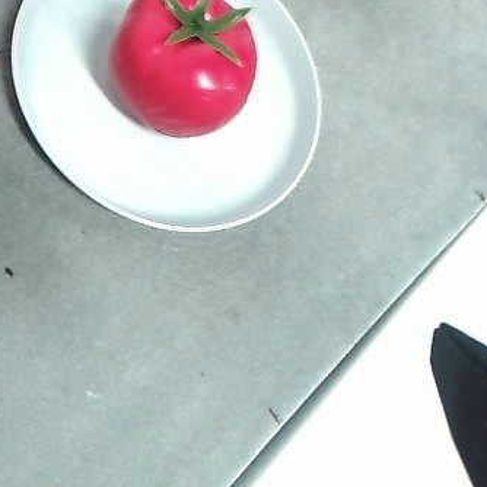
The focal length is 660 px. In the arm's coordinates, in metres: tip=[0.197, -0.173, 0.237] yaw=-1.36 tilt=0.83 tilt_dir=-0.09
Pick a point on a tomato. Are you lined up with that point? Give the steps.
Tomato: at (182, 54)
Spot straight below the gripper: (47, 430)
Offset right in the picture ≈ 0.043 m
Offset up in the picture ≈ 0.173 m
Picture right, in the arm's axes = (cos(yaw), sin(yaw)) = (cos(-1.36), sin(-1.36)) = (0.209, -0.978)
Picture up, in the arm's axes = (-sin(yaw), cos(yaw)) = (0.978, 0.209)
Move = offset right · picture right + offset up · picture up = 0.043 · (0.209, -0.978) + 0.173 · (0.978, 0.209) = (0.178, -0.006) m
New position = tip + move = (0.197, -0.173) + (0.178, -0.006) = (0.375, -0.179) m
Length of the move = √(0.178² + (-0.006)²) = 0.178 m
Lined up (within 0.02 m)? 0.178 ≥ 0.02, so no
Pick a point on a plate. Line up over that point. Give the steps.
Plate: at (212, 181)
Spot straight below the gripper: (47, 430)
Offset right in the picture ≈ 0.082 m
Offset up in the picture ≈ 0.137 m
Picture right, in the arm's axes = (cos(yaw), sin(yaw)) = (cos(-1.36), sin(-1.36)) = (0.209, -0.978)
Picture up, in the arm's axes = (-sin(yaw), cos(yaw)) = (0.978, 0.209)
Move = offset right · picture right + offset up · picture up = 0.082 · (0.209, -0.978) + 0.137 · (0.978, 0.209) = (0.151, -0.052) m
New position = tip + move = (0.197, -0.173) + (0.151, -0.052) = (0.348, -0.225) m
Length of the move = √(0.151² + (-0.052)²) = 0.160 m
Lined up already (within 0.02 m)? 0.160 ≥ 0.02, so no
